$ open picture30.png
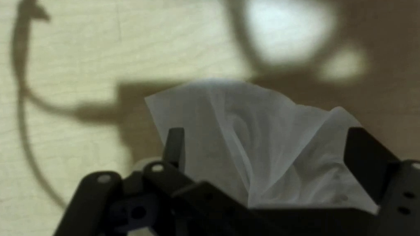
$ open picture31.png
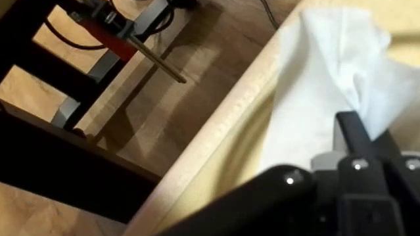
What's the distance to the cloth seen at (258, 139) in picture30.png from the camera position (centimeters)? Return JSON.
{"estimate_cm": 19.1}
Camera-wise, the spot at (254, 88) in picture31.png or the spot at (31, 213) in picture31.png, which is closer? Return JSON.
{"estimate": "spot at (254, 88) in picture31.png"}
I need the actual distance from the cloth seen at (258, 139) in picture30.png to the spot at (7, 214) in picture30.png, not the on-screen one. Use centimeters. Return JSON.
{"estimate_cm": 18.8}
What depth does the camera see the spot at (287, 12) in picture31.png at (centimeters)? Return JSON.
{"estimate_cm": 130.8}
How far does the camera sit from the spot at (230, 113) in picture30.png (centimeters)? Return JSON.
{"estimate_cm": 18.9}
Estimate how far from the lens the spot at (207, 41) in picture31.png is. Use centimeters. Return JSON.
{"estimate_cm": 145.3}
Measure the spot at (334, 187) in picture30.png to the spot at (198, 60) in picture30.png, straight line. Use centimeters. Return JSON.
{"estimate_cm": 11.8}
